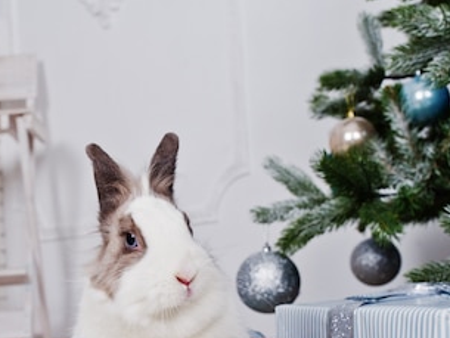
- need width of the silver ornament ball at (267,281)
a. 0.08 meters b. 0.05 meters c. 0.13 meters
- a
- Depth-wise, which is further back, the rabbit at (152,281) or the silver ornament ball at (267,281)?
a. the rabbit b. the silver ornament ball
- b
